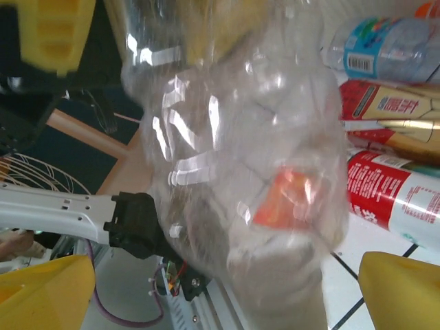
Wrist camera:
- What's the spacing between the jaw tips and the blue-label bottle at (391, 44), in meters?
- Around 0.292 m to the blue-label bottle at (391, 44).
